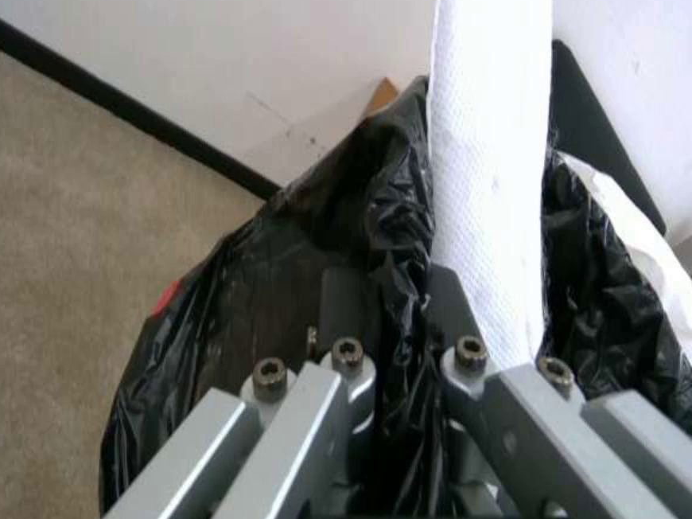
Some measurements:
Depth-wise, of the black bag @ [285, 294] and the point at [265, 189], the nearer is the black bag @ [285, 294].
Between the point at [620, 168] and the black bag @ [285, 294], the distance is 178.2 centimetres.
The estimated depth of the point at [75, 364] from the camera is 51.8 centimetres.
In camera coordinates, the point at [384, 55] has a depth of 107.8 centimetres.
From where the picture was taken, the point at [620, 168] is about 150.1 centimetres away.
